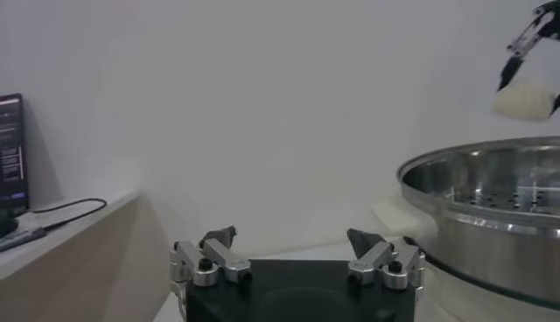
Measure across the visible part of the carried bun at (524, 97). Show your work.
Real size ~ 5.3 cm
Edges: (522, 120), (527, 80)
Size in the image = sqrt((527 - 522)**2 + (120 - 80)**2) = 40 px
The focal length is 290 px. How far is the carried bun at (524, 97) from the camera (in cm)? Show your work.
Distance from the camera = focal length * real size / size in the image = 290 * 5.3 / 40 = 38.4 cm
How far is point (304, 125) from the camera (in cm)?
62.3
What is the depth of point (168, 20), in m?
0.612
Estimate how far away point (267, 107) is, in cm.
62.2
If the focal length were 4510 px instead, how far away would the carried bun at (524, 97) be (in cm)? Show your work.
Distance from the camera = focal length * real size / size in the image = 4510 * 5.3 / 40 = 597.6 cm
